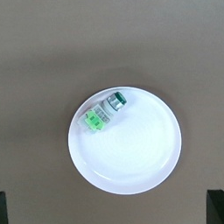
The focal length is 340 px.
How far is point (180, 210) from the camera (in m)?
0.583
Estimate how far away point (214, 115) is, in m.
0.553
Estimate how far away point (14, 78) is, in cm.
55.7
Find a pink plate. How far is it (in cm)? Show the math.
Location: (136, 161)
Edges: (67, 140), (181, 140)
Apparent span = 181 - 67 = 114 px
Real span ≈ 18.6 cm
Distance from the camera = focal length · real span / apparent span = 340 · 18.6 / 114 = 55.5 cm
